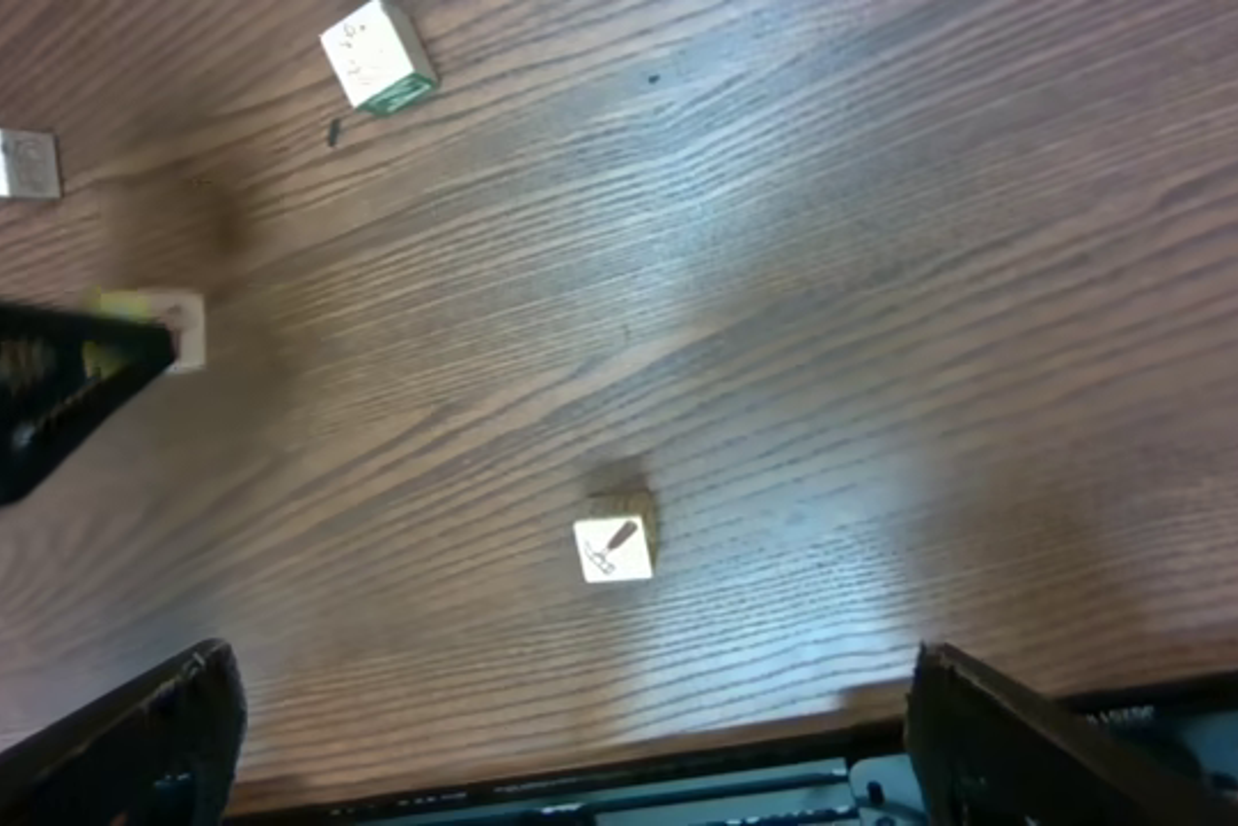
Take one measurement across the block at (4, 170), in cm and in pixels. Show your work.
Physical size ≈ 3.0 cm
Edge pixels: (4, 129), (4, 196)
Apparent size = 196 - 129 = 67 px
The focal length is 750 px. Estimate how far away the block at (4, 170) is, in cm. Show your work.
Distance = focal length × physical size / apparent size = 750 × 3.0 / 67 = 33.6 cm
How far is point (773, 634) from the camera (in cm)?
34.9
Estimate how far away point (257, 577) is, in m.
0.407
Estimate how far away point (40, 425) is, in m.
0.219
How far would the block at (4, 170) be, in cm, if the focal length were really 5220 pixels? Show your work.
Distance = focal length × physical size / apparent size = 5220 × 3.0 / 67 = 233.7 cm
